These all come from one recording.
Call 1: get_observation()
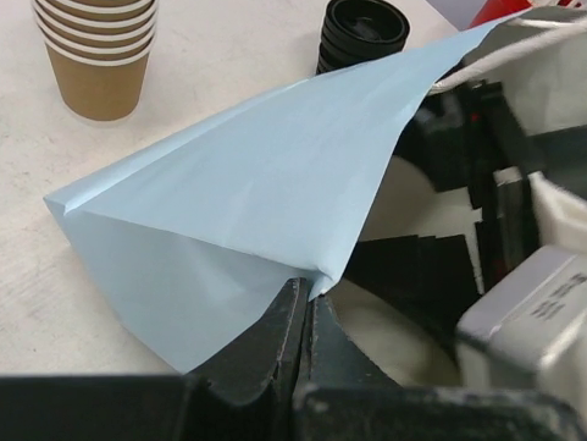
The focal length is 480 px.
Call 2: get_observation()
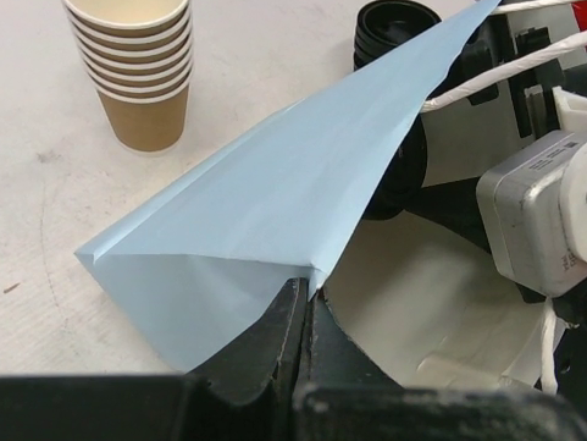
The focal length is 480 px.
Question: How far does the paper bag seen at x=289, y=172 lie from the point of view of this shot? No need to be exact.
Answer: Relative to the camera, the paper bag seen at x=289, y=172 sits at a depth of 19 cm.

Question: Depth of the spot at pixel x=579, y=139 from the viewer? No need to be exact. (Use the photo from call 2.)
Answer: In camera coordinates, the spot at pixel x=579, y=139 has a depth of 15 cm.

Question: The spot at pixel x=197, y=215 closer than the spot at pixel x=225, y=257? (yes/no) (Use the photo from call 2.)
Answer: No

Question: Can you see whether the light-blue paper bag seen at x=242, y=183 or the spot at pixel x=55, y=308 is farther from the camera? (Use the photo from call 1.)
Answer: As for the light-blue paper bag seen at x=242, y=183 and the spot at pixel x=55, y=308, the farther away is the spot at pixel x=55, y=308.

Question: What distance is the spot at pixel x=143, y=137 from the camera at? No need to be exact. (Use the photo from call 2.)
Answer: The spot at pixel x=143, y=137 lies at roughly 45 cm from the camera.

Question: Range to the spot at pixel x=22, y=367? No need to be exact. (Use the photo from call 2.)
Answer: Measured from the camera, the spot at pixel x=22, y=367 is 36 cm away.

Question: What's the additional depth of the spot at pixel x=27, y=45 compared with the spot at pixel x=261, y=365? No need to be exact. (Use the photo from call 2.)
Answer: Subtracting the depth of the spot at pixel x=261, y=365 from that of the spot at pixel x=27, y=45 gives 44 cm.

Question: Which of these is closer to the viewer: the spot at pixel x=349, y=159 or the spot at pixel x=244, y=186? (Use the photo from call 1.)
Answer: In the comparison between the spot at pixel x=349, y=159 and the spot at pixel x=244, y=186, the closer to the camera is the spot at pixel x=349, y=159.

